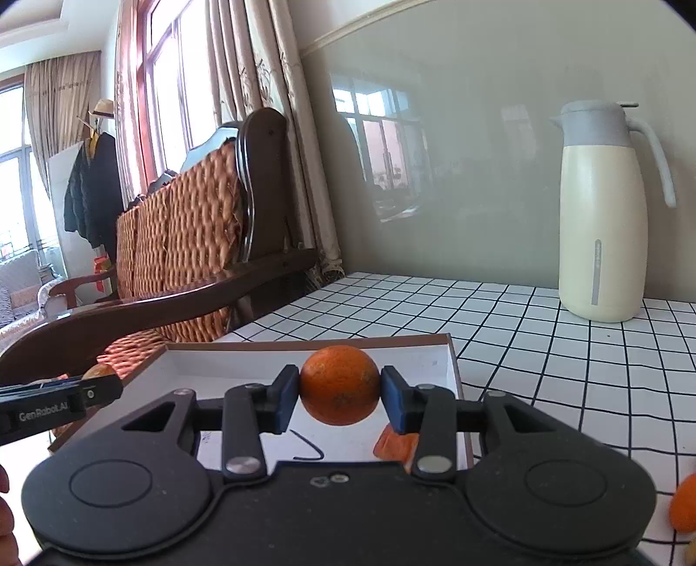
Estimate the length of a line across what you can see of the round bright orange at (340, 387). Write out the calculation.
Actual size ≈ 3.3 cm
Opposite edges: (340, 345), (340, 426)
Size in pixels = 426 − 345 = 81 px
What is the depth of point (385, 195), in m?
0.632
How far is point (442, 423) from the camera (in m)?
0.073
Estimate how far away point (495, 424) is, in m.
0.070
